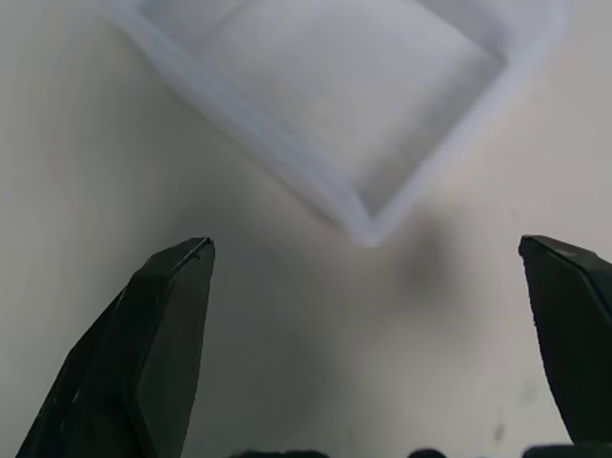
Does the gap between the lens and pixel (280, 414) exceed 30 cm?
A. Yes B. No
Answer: B
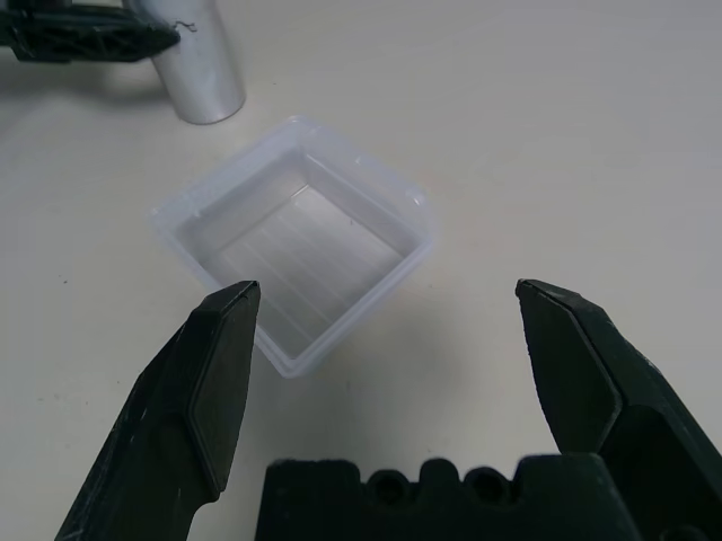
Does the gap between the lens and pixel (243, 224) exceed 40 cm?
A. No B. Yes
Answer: A
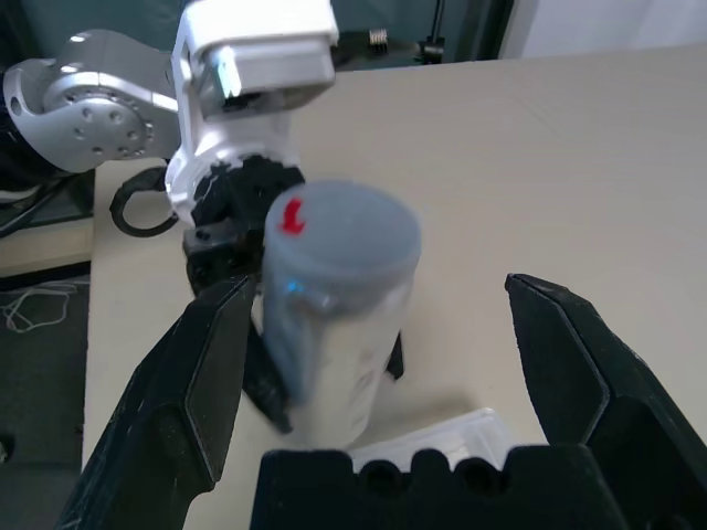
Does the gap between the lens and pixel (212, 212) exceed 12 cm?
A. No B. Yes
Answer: B
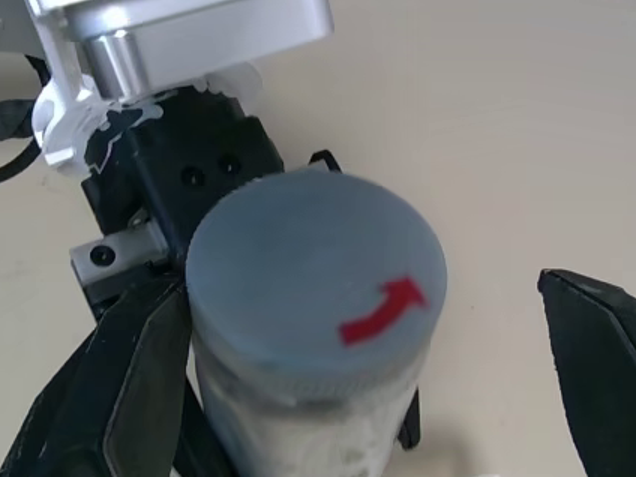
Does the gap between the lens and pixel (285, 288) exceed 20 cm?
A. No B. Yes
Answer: A
